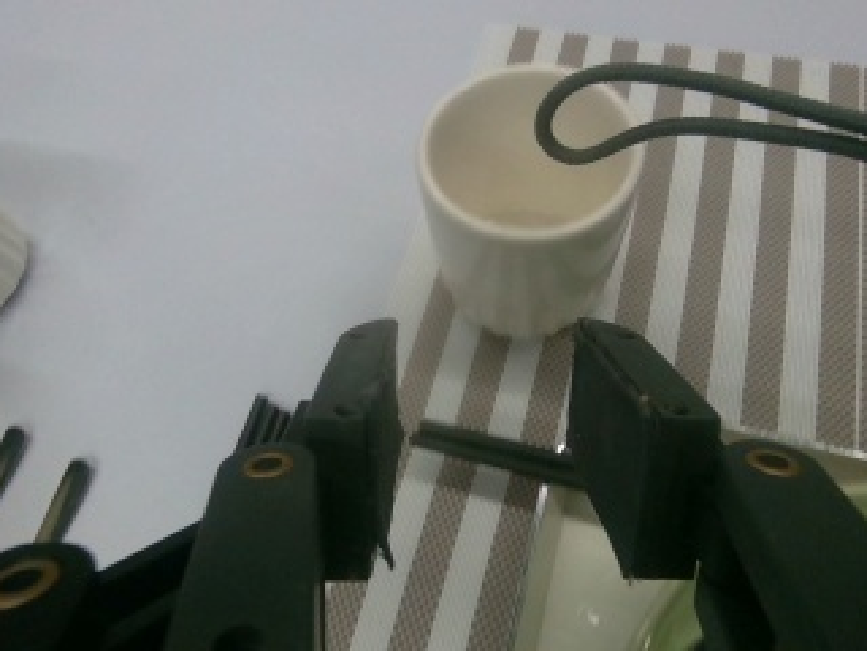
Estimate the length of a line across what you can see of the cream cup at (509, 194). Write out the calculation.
Real size ≈ 5.9 cm
Edges: (419, 168), (624, 228)
Size in pixels = √((624 − 419)² + (228 − 168)²) = 214 px
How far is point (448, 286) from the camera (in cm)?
21.0
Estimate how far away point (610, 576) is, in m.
0.17
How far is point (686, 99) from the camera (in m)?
0.25
